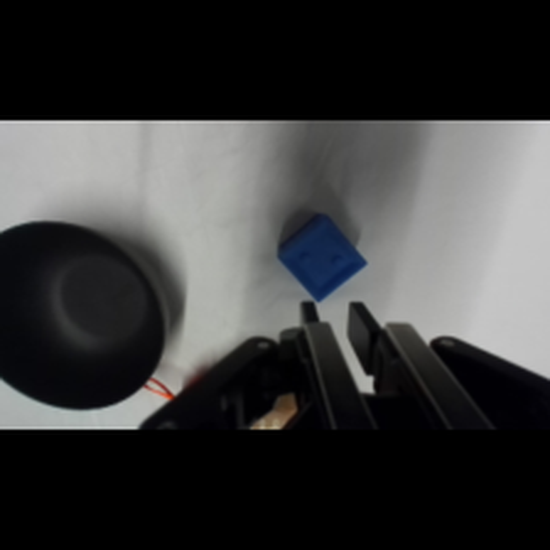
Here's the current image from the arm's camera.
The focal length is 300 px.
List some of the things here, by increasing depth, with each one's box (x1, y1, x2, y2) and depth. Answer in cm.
- blue cube: [277, 214, 368, 302], 25.0 cm
- black bowl: [0, 223, 167, 410], 32.1 cm

